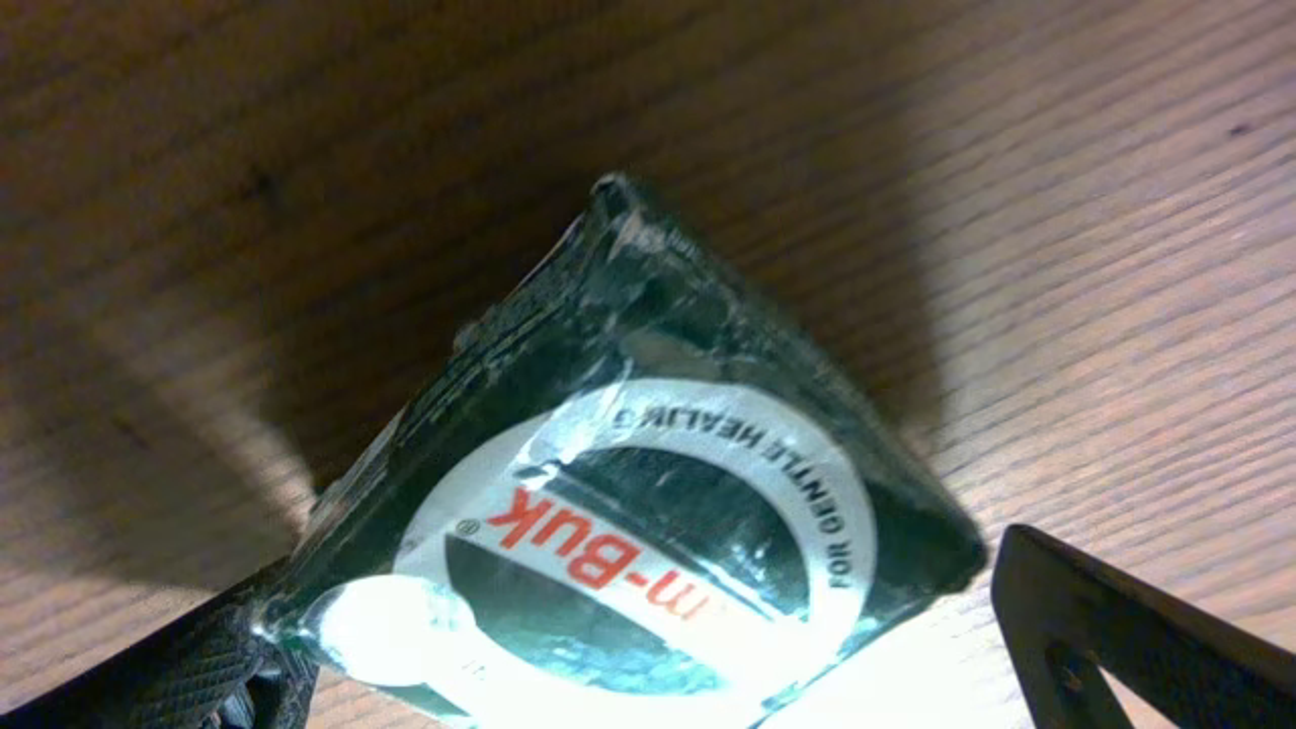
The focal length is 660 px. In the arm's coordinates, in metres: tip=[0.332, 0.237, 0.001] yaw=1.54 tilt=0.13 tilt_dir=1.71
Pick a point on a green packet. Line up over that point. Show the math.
Green packet: pixel (636, 525)
Spot straight below the gripper: (640, 603)
Offset right in the image ≈ -0.002 m
Offset up in the image ≈ 0.024 m
Image right, in the arm's axes = (cos(yaw), sin(yaw)) = (cos(1.54), sin(1.54)) = (0.031, 1.000)
Image up, in the arm's axes = (-sin(yaw), cos(yaw)) = (-1.000, 0.031)
Move = offset right × image right + offset up × image up = -0.002 × (0.031, 1.000) + 0.024 × (-1.000, 0.031) = (-0.024, -0.001) m
Target = tip + move = (0.332, 0.237) + (-0.024, -0.001) = (0.308, 0.236) m
Distance to move = √((-0.024)² + (-0.001)²) = 0.024 m
Already lined up (within 0.02 m)? 0.024 ≥ 0.02, so no
